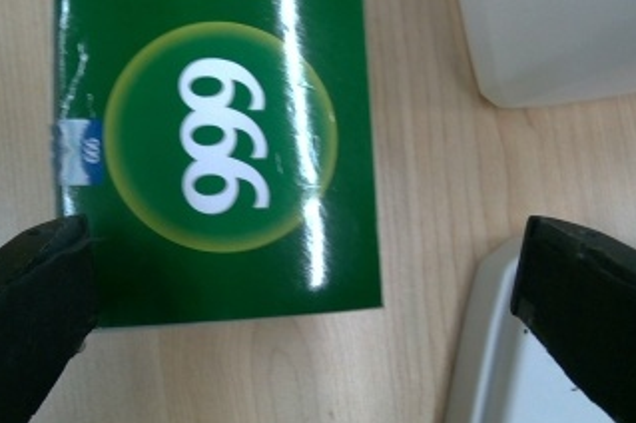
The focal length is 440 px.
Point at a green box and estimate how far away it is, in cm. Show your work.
Pixel: (214, 130)
Opposite edges: (57, 148), (370, 129)
Span in pixels = sqrt((370 - 57)^2 + (148 - 129)^2) = 314 px
True span: about 7.3 cm
Depth = focal length * true span / span in pixels = 440 * 7.3 / 314 = 10.2 cm
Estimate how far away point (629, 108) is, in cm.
20.3
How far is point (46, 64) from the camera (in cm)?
16.9
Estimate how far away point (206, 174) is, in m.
0.100
